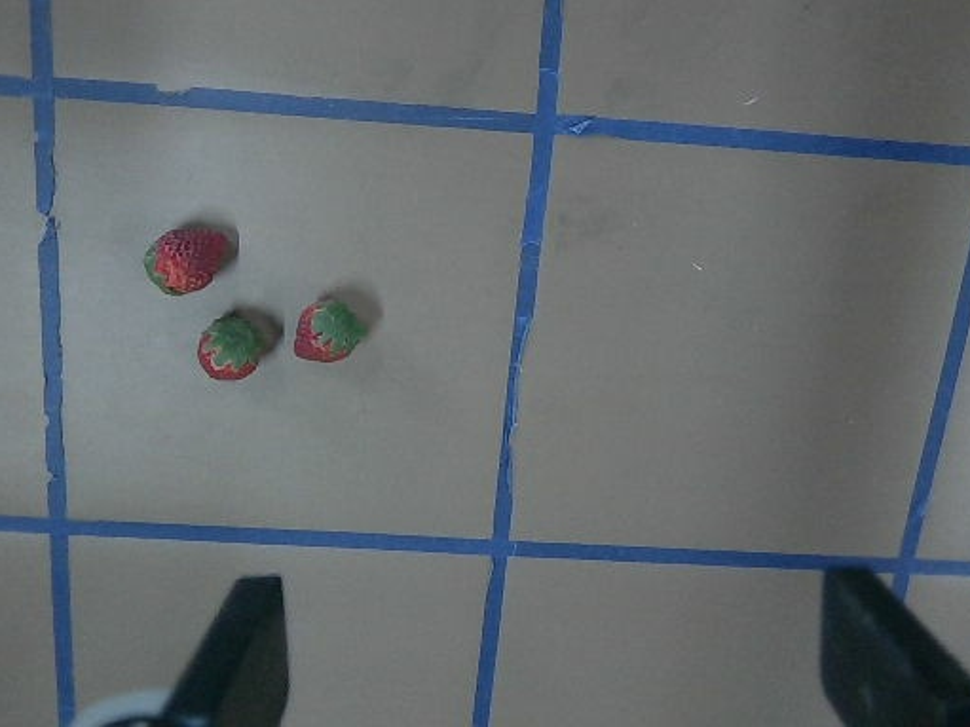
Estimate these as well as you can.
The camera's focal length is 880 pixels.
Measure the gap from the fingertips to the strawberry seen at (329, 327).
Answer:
The fingertips are 28.3 cm from the strawberry seen at (329, 327).
